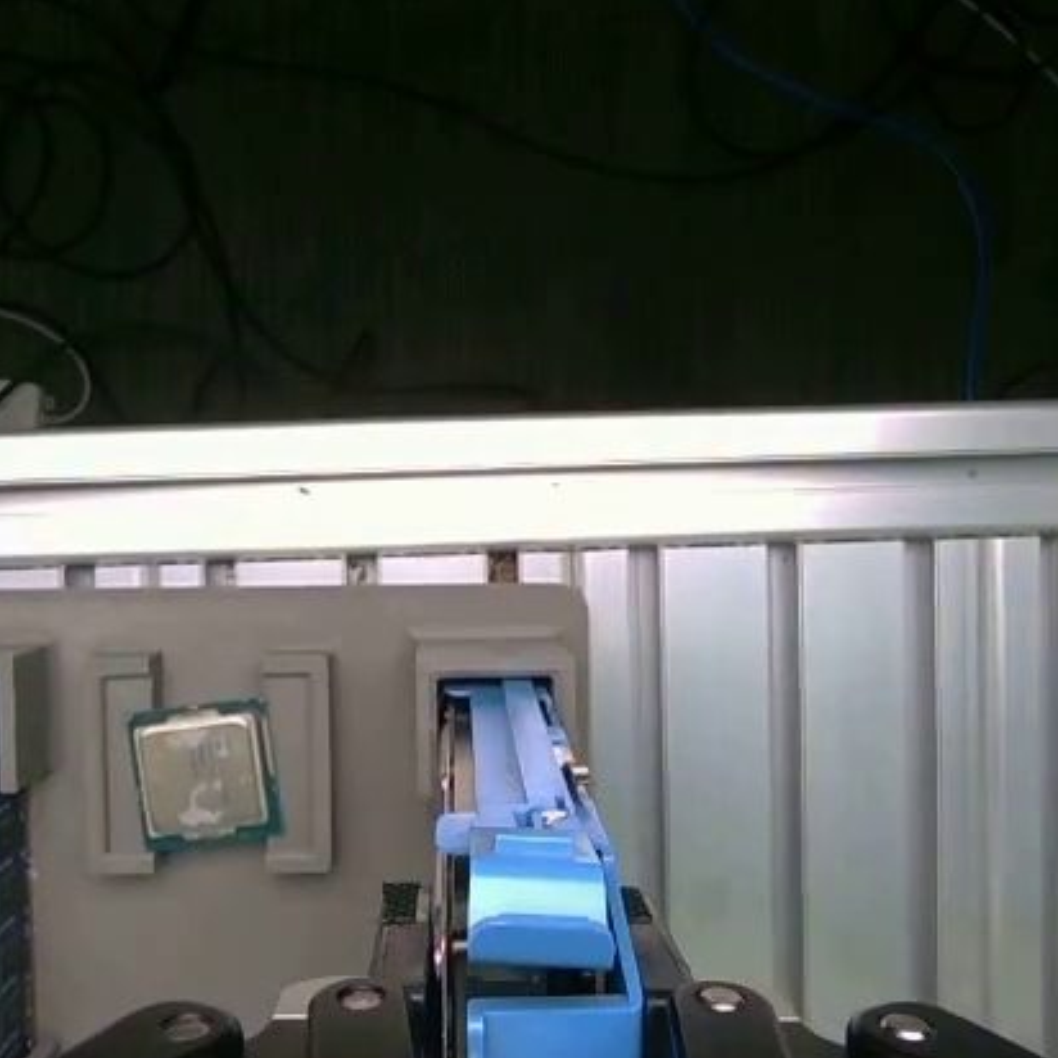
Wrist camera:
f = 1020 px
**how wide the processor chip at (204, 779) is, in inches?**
Roughly 1.4 inches.

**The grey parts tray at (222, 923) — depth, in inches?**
Roughly 11.1 inches.

